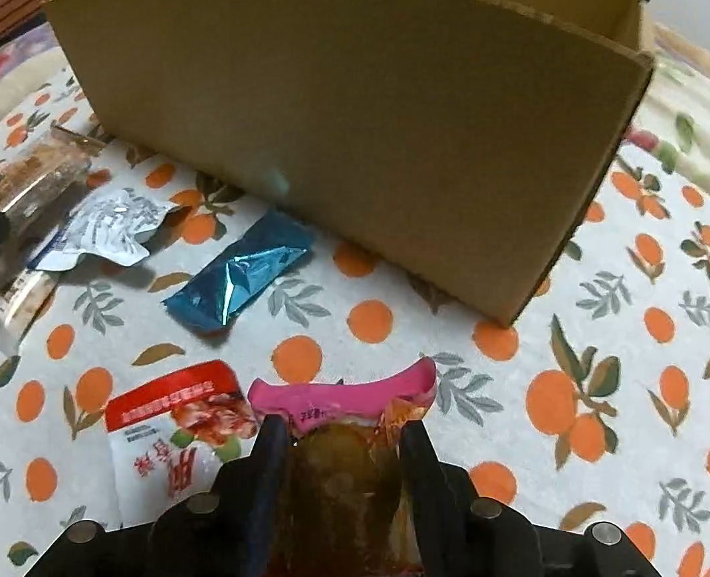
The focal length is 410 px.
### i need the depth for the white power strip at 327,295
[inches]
Not found.

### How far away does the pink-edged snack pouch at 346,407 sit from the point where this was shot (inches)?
Approximately 4.9 inches.

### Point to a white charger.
No white charger visible.

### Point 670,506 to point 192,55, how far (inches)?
Approximately 10.7 inches.

